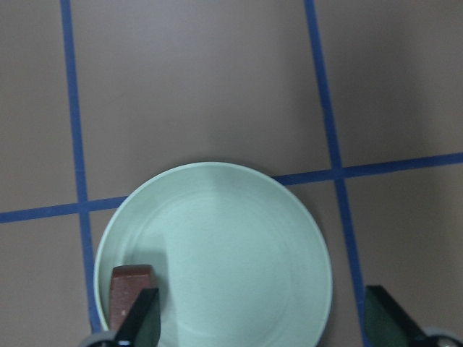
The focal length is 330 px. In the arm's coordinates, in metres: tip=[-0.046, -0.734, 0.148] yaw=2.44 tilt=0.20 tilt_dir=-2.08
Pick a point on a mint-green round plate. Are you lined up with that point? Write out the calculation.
Mint-green round plate: at (234, 247)
Where the gripper would land: (253, 252)
Offset right in the picture ~ -0.018 m
Offset up in the picture ~ 0.004 m
Picture right, in the arm's axes = (cos(yaw), sin(yaw)) = (cos(2.44), sin(2.44)) = (-0.764, 0.645)
Picture up, in the arm's axes = (-sin(yaw), cos(yaw)) = (-0.645, -0.764)
Move = offset right * picture right + offset up * picture up = -0.018 * (-0.764, 0.645) + 0.004 * (-0.645, -0.764) = (0.011, -0.015) m
Goal = tip + move = (-0.046, -0.734) + (0.011, -0.015) = (-0.035, -0.749) m
Distance to move = sqrt(0.011**2 + (-0.015)**2) = 0.019 m
Lined up (within 0.02 m)? 0.019 < 0.02, so yes
